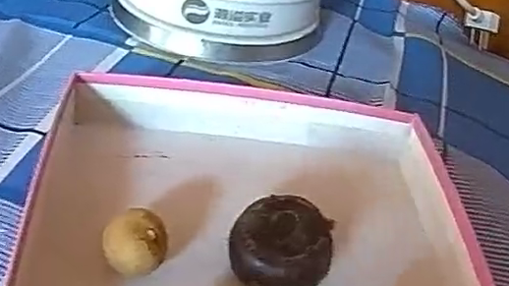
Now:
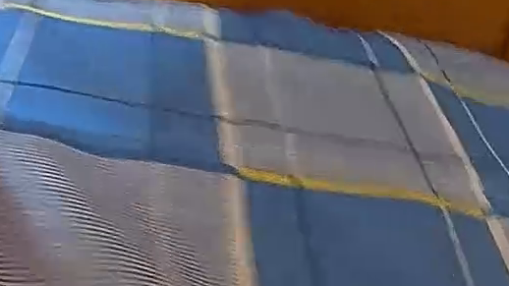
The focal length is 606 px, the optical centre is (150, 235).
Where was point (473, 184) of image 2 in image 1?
out of view
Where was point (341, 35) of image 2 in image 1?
out of view
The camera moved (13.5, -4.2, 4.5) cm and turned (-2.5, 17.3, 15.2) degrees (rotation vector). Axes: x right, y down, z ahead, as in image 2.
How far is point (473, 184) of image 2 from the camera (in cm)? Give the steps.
Match in image 1: out of view, so can't triangulate
Estimated depth: about 36.4 cm
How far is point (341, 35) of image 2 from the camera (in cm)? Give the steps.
Match in image 1: out of view, so can't triangulate
Estimated depth: about 47.7 cm
